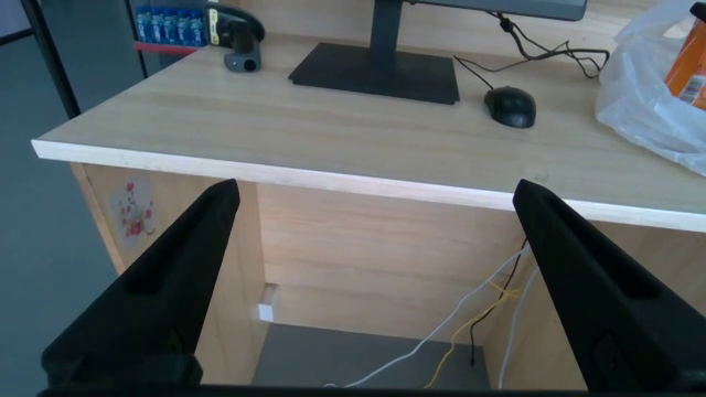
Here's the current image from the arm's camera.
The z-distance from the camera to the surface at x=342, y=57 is 56 cm.
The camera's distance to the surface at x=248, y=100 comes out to 43 cm.
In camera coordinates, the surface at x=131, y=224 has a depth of 45 cm.
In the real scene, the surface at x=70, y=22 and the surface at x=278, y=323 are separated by 332 cm, point to point.
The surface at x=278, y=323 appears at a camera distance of 126 cm.
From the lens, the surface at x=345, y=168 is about 32 cm away.
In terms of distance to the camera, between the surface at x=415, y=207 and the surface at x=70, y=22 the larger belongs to the surface at x=70, y=22.
